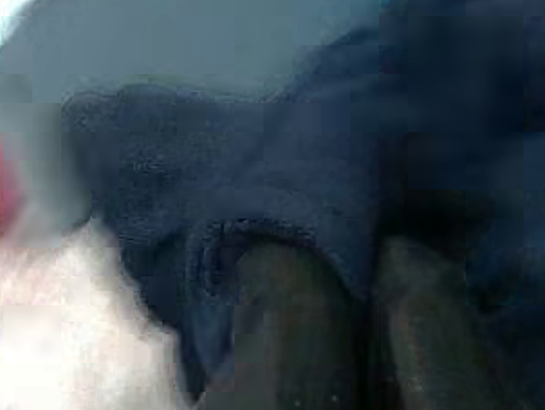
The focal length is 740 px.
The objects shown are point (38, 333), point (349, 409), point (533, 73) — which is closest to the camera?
point (349, 409)

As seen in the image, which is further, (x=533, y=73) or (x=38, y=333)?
(x=38, y=333)

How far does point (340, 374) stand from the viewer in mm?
67

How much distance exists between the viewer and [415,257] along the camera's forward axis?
80 millimetres

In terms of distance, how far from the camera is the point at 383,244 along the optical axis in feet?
0.285

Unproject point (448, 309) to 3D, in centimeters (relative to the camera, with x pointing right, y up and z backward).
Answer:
(1.7, -1.0, -7.1)

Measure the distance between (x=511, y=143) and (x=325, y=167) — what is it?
5.8 cm

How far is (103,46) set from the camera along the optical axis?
25.7cm

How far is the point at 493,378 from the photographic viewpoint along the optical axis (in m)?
0.063

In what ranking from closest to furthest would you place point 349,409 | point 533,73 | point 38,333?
point 349,409 → point 533,73 → point 38,333

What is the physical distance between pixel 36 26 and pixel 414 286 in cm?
20.9

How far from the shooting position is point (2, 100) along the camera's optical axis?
0.851 ft

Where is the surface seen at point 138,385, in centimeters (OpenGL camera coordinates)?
(-16.0, -21.5, -86.5)

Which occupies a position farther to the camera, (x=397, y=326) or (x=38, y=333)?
(x=38, y=333)

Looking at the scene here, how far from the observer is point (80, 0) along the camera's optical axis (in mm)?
247

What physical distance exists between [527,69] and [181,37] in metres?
0.143

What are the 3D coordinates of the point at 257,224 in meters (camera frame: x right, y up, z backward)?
(-0.002, -0.002, -0.086)

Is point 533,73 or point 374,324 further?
point 533,73

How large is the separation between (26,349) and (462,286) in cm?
92.8

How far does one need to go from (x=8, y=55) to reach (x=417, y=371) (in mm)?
223

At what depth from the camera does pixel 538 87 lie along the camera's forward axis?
5.85 inches

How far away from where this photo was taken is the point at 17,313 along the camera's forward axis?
964 millimetres
